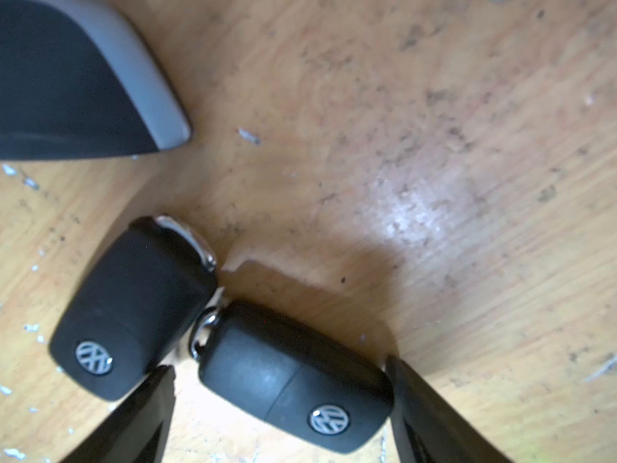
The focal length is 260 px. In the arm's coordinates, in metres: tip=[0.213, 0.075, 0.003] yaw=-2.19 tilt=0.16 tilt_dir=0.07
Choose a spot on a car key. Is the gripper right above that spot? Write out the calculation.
Car key: pixel (293, 381)
Going straight down, the gripper lands at: (275, 377)
Gap right in the picture ≈ 0.007 m
Gap up in the picture ≈ 0.013 m
Picture right, in the arm's axes = (cos(yaw), sin(yaw)) = (cos(-2.19), sin(-2.19)) = (-0.580, -0.814)
Picture up, in the arm's axes = (-sin(yaw), cos(yaw)) = (0.814, -0.580)
Move = gap right × picture right + gap up × picture up = 0.007 × (-0.580, -0.814) + 0.013 × (0.814, -0.580) = (0.007, -0.013) m
Goal = tip + move = (0.213, 0.075) + (0.007, -0.013) = (0.220, 0.062) m
Distance to move = √(0.007² + (-0.013)²) = 0.015 m
Lined up (within 0.02 m)? 0.015 < 0.02, so yes
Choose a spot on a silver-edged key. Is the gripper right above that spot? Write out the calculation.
Silver-edged key: pixel (31, 81)
Going straight down, the gripper lands at: (275, 377)
Gap right in the picture ≈ -0.054 m
Gap up in the picture ≈ 0.089 m
Picture right, in the arm's axes = (cos(yaw), sin(yaw)) = (cos(-2.19), sin(-2.19)) = (-0.580, -0.814)
Picture up, in the arm's axes = (-sin(yaw), cos(yaw)) = (0.814, -0.580)
Move = gap right × picture right + gap up × picture up = -0.054 × (-0.580, -0.814) + 0.089 × (0.814, -0.580) = (0.104, -0.008) m
Goal = tip + move = (0.213, 0.075) + (0.104, -0.008) = (0.317, 0.067) m
Distance to move = √(0.104² + (-0.008)²) = 0.104 m
Lined up (within 0.02 m)? 0.104 ≥ 0.02, so no
